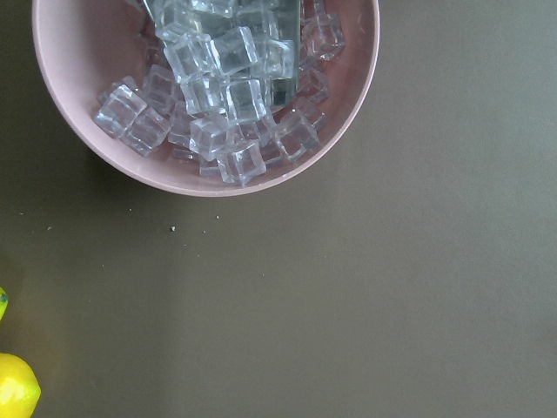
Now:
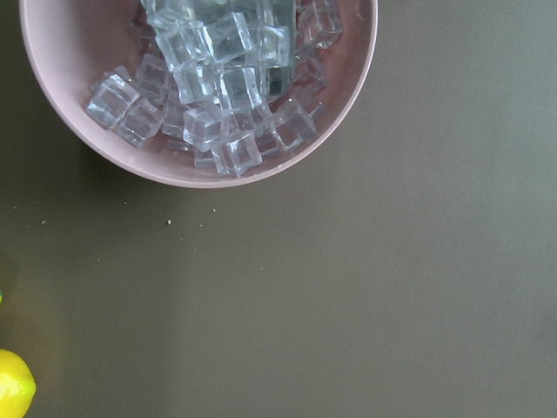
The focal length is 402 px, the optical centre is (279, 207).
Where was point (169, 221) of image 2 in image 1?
[173, 228]
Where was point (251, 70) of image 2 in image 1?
[257, 82]
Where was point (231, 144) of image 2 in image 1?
[236, 154]
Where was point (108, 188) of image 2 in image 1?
[113, 195]
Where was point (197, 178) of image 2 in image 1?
[202, 187]
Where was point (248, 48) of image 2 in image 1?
[254, 61]
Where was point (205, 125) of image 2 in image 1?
[211, 135]
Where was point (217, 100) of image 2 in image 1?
[223, 110]
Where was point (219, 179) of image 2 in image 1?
[224, 188]
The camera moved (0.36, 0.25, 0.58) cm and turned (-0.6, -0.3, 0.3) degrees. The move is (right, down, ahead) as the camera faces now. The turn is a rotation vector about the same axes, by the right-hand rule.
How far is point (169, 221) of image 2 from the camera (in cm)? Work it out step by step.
Match in image 1: (173, 228)
Lens distortion: small
Without the rotation = (173, 228) rotated by (0.6, 0.3, -0.3) degrees = (175, 224)
Shift in x = 175 - 169 = 6 px, too small to triangulate
Estimated depth ≈ 32.7 cm
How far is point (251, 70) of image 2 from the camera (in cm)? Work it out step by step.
Match in image 1: (257, 82)
Lens distortion: small
Without the rotation = (257, 82) rotated by (0.6, 0.3, -0.3) degrees = (258, 78)
Shift in y = 78 - 70 = 8 px, too small to triangulate
Estimated depth ≈ 23.8 cm
